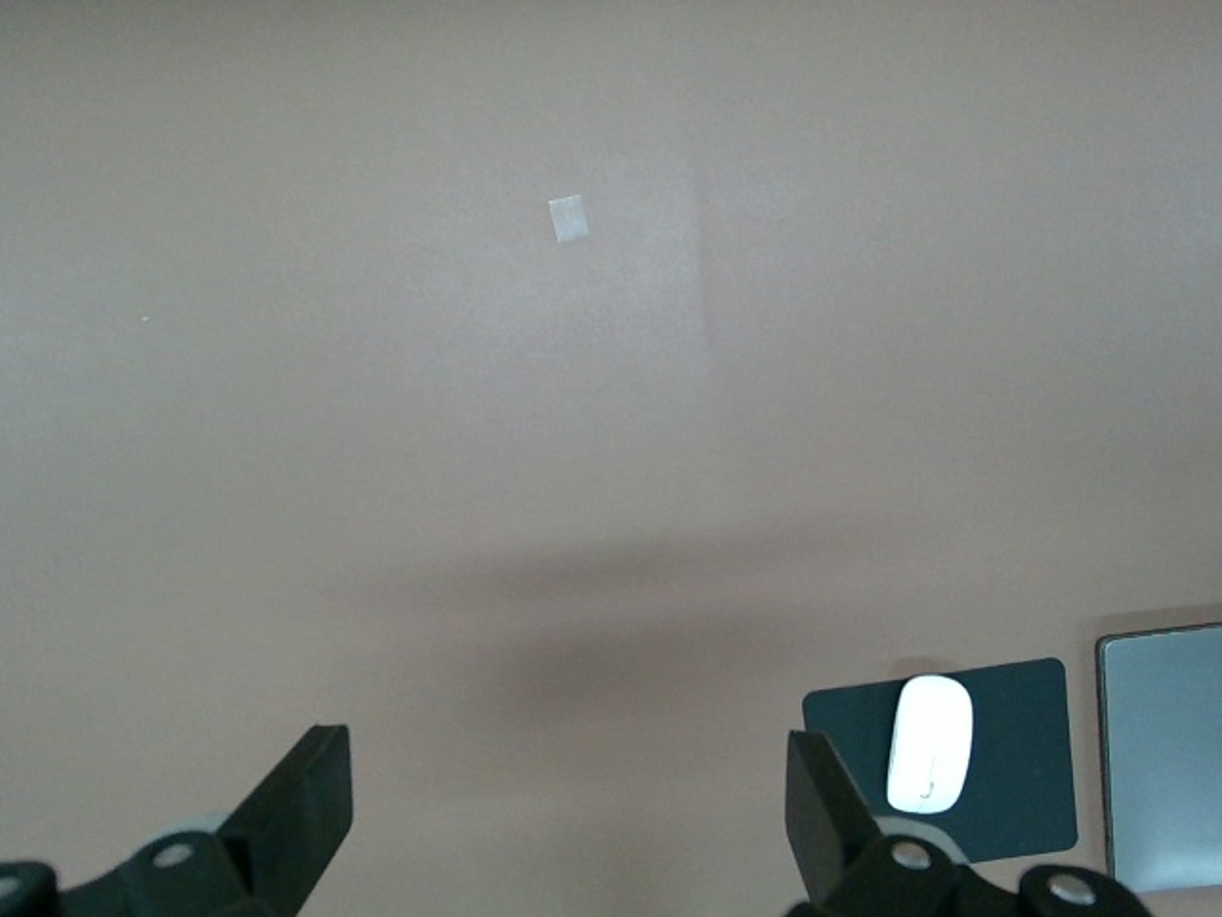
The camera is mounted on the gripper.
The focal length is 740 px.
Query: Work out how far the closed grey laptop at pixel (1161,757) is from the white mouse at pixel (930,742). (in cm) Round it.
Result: ~19 cm
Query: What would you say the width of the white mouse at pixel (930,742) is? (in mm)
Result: Something like 59 mm.
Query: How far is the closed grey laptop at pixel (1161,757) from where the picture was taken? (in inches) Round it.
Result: The depth is 22 in.
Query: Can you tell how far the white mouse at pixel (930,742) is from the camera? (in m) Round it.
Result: It's roughly 0.56 m from the lens.
